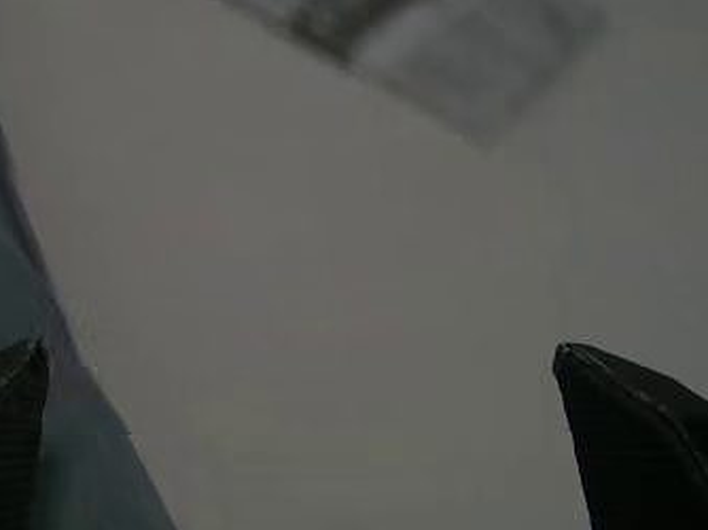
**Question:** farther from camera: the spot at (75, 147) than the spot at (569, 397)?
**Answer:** Yes

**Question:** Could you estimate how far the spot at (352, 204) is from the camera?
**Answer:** 13.8 inches

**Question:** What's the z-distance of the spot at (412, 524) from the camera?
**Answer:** 10.5 inches

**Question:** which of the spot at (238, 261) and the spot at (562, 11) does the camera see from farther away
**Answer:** The spot at (562, 11)

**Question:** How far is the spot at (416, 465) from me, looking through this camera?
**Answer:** 11.0 inches

